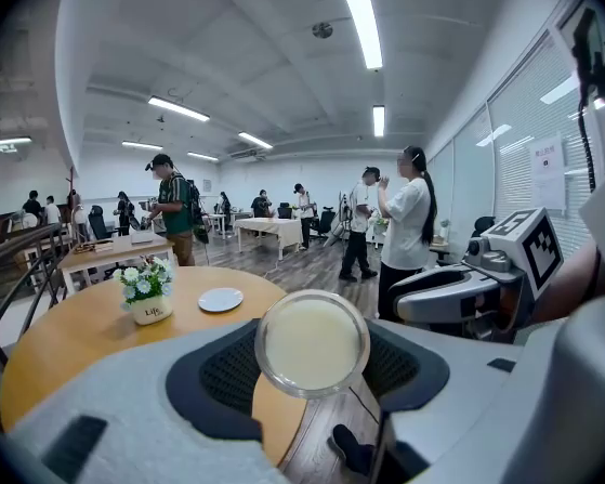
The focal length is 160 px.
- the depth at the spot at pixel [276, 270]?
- 278 cm
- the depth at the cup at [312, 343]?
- 8 cm
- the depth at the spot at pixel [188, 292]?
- 56 cm
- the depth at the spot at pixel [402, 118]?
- 324 cm
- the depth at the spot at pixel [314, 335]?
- 8 cm
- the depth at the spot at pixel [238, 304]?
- 52 cm
